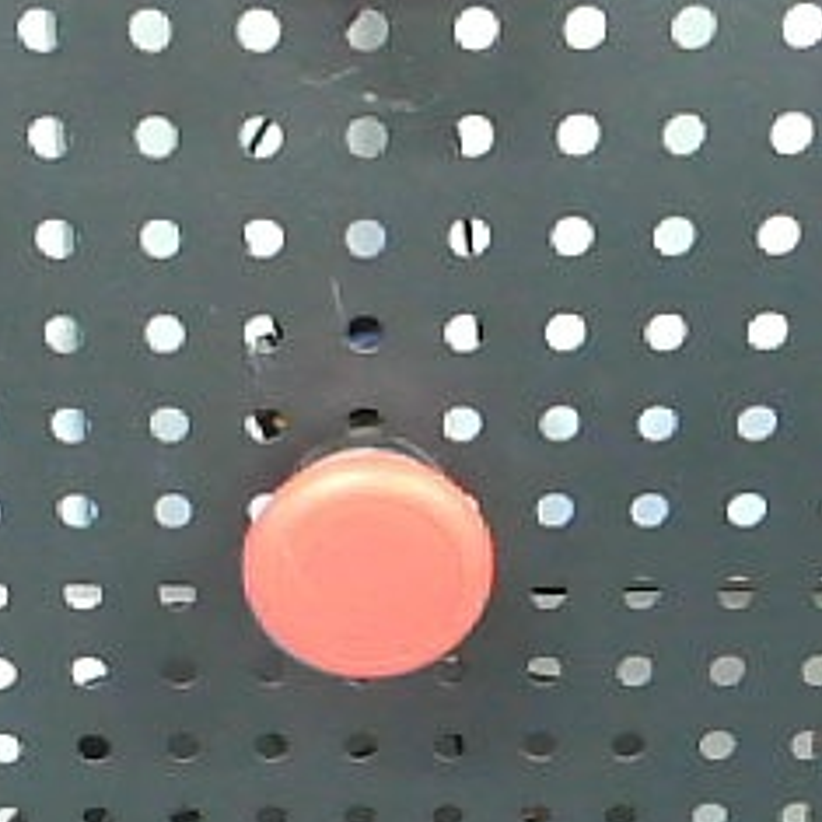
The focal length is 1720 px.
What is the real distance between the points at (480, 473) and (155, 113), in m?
0.078
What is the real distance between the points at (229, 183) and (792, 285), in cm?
8.9
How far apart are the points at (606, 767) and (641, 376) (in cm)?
7.5
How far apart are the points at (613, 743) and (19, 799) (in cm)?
10.7
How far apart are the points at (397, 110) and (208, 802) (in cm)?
12.9
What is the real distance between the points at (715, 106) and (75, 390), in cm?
10.8
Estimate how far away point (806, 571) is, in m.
0.290
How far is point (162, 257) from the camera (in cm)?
26.7
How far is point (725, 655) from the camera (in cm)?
29.5
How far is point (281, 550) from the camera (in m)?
0.262
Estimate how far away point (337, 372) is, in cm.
27.4
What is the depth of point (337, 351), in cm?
27.2
